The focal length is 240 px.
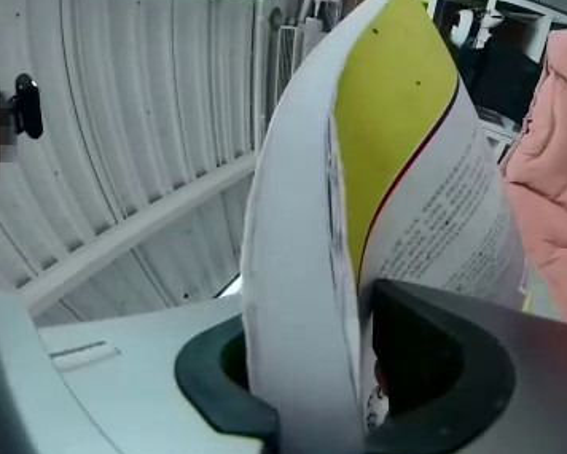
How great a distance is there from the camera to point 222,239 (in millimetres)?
2995

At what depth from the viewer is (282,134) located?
6.5 centimetres

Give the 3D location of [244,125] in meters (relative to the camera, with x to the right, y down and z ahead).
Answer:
(-0.432, -1.010, 2.338)

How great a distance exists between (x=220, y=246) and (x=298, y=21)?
268.9 centimetres

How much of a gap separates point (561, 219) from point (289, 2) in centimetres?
272.7

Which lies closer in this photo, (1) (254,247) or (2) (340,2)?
(1) (254,247)

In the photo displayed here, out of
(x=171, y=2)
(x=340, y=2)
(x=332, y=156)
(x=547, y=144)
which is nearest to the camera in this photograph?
(x=332, y=156)

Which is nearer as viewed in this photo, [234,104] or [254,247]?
[254,247]

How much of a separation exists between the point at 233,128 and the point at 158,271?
1575 millimetres

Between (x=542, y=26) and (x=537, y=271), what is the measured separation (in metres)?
1.730

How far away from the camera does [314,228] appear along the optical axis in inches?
2.53

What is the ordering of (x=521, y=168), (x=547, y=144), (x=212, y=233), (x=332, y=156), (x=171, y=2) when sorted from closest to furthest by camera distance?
(x=332, y=156) < (x=547, y=144) < (x=521, y=168) < (x=171, y=2) < (x=212, y=233)

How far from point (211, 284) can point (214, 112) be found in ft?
7.057

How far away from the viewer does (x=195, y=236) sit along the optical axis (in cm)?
261.2

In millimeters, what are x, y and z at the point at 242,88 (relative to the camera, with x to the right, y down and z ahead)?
(-440, -1269, 2055)

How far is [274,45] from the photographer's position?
78.04 inches

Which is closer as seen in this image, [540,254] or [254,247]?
[254,247]

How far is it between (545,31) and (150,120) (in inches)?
112.75

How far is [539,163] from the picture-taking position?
0.442 meters

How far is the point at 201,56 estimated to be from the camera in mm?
1568

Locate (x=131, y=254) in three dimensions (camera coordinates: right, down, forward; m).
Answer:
(-1.311, 0.277, 2.066)

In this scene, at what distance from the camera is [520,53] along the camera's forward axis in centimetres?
64.7

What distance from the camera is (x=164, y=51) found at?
135.4cm
